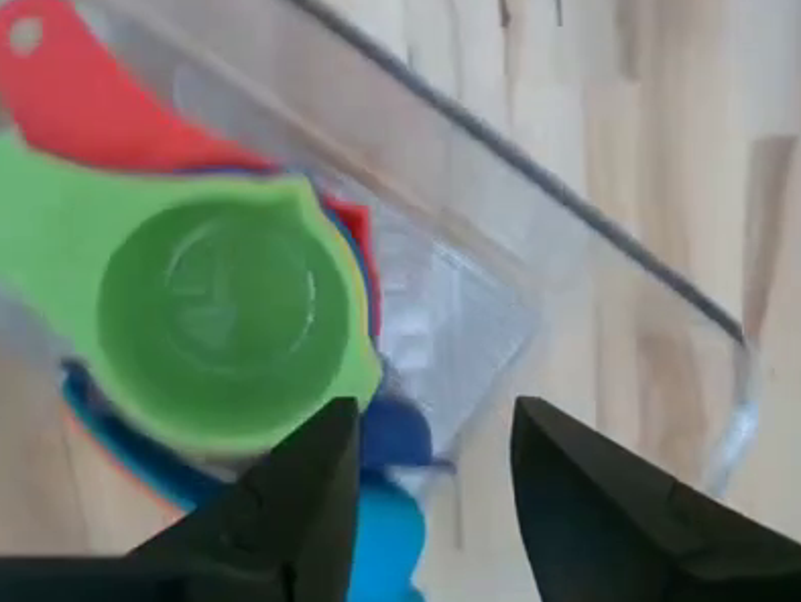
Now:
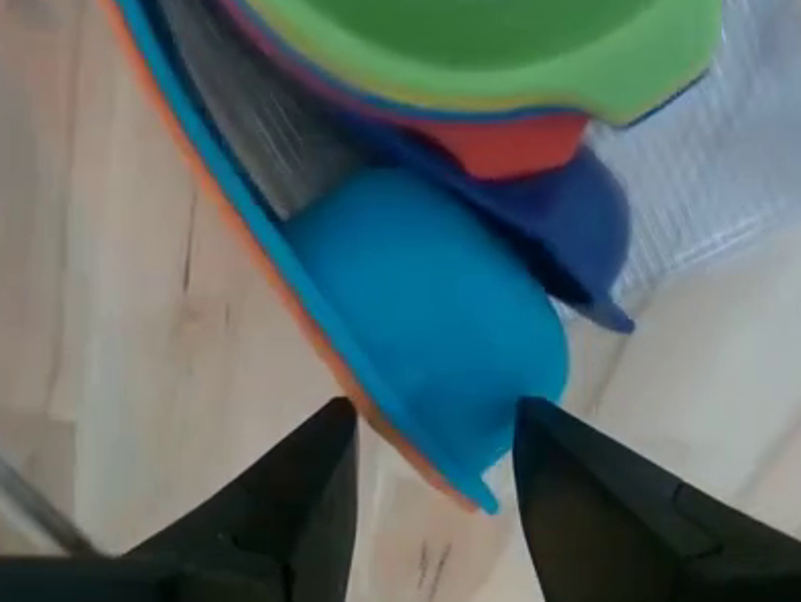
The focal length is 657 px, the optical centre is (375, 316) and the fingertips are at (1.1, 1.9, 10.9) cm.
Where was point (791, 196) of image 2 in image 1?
[515, 343]
